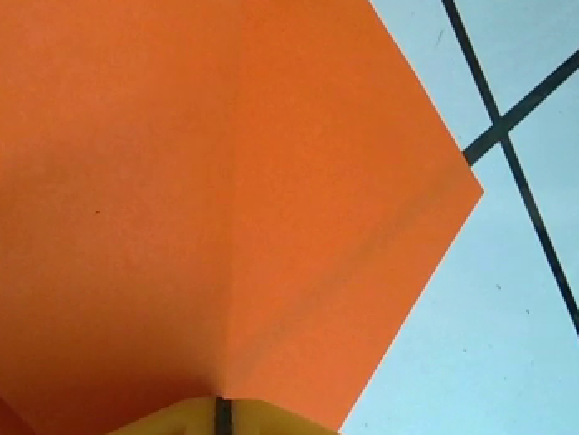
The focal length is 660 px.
(1) In this picture, how far from the camera is the spot at pixel (29, 57)?
Solution: around 8.0 cm
(2) In this picture, how far from the camera is the spot at pixel (400, 392)?
Solution: around 12.5 cm
(3) In this picture, how far from the camera is the spot at pixel (151, 17)?
Solution: around 9.2 cm
(4) In this picture, how far from the camera is the spot at pixel (309, 211)?
Solution: around 11.2 cm
(5) In this picture, how far from the camera is the spot at pixel (131, 65)?
Solution: around 9.0 cm
